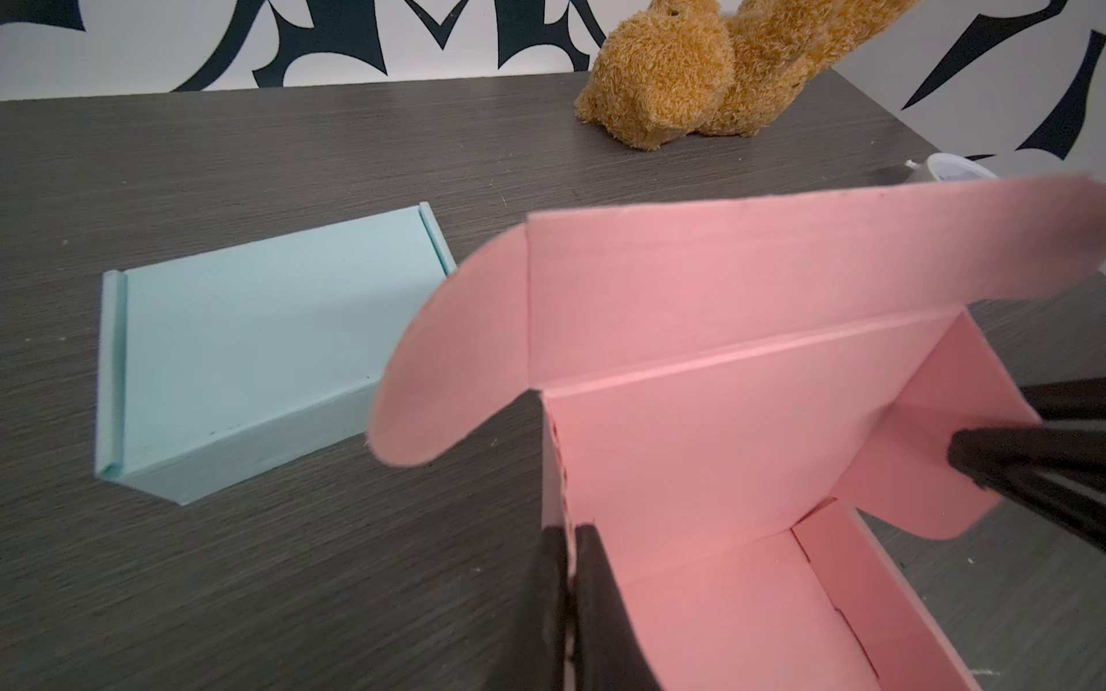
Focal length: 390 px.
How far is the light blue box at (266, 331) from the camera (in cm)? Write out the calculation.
Real size ≈ 10.9 cm
Opposite edges: (247, 243), (294, 458)
Size in pixels = √((294 - 247)² + (458 - 243)²) = 220 px
Depth = focal length · real size / size in pixels = 390 · 10.9 / 220 = 19.3 cm
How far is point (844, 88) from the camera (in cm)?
54.3
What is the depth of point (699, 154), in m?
0.396
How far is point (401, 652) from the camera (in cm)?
16.3
